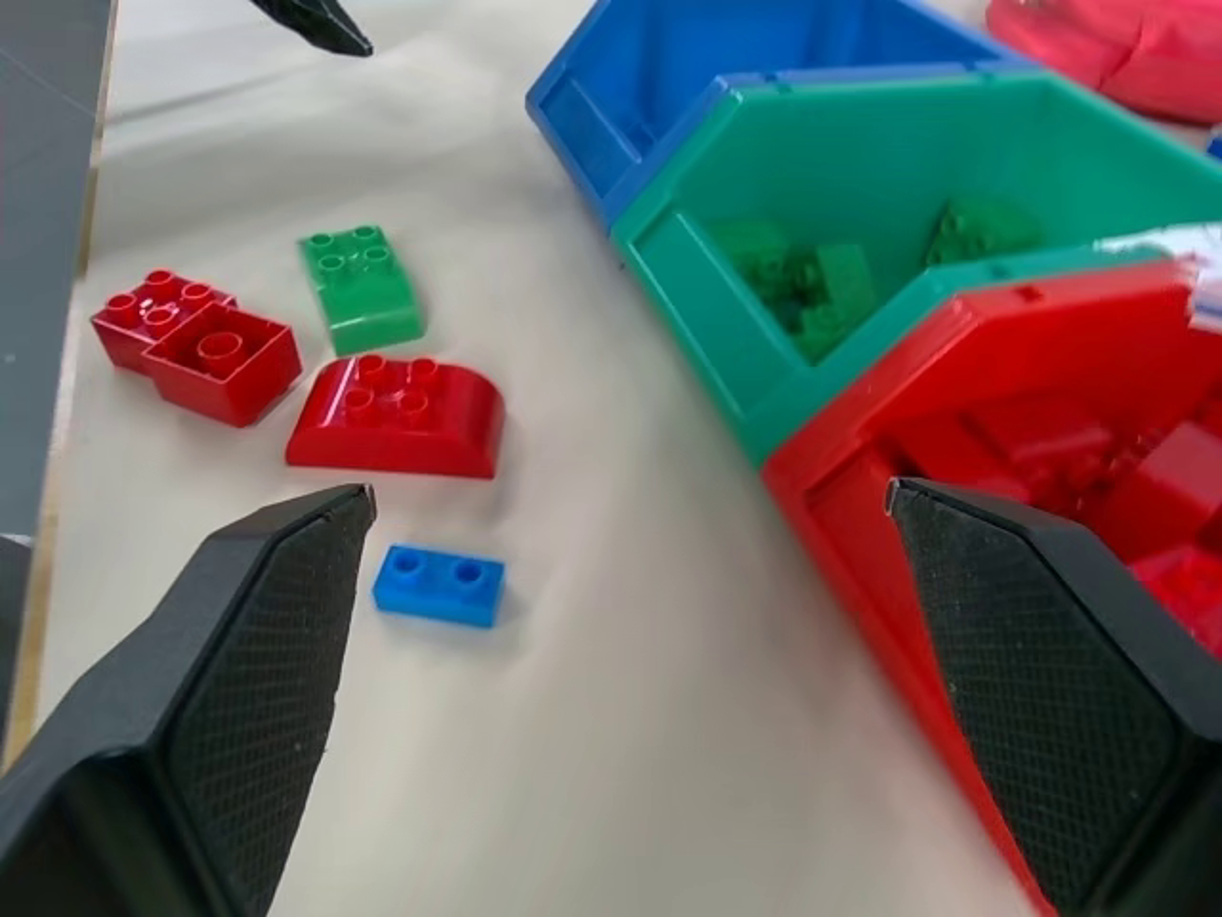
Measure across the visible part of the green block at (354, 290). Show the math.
Real size ~ 3.1 cm
Edge pixels: (322, 302), (405, 272)
Size in the image = sqrt((405 - 322)**2 + (302 - 272)**2) = 88 px
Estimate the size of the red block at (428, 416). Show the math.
Real size ~ 5.9 cm
Edge pixels: (305, 408), (503, 422)
Size in the image = sqrt((503 - 305)**2 + (422 - 408)**2) = 198 px
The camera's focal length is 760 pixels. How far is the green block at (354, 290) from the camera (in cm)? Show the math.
Distance = focal length * real size / size in the image = 760 * 3.1 / 88 = 26.8 cm
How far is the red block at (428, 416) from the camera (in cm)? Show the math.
Distance = focal length * real size / size in the image = 760 * 5.9 / 198 = 22.6 cm
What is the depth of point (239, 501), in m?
0.215
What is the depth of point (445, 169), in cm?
36.5
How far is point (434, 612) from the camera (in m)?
0.191
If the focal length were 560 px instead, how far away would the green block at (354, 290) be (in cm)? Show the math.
Distance = focal length * real size / size in the image = 560 * 3.1 / 88 = 19.7 cm
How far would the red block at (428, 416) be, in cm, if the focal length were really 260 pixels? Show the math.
Distance = focal length * real size / size in the image = 260 * 5.9 / 198 = 7.7 cm
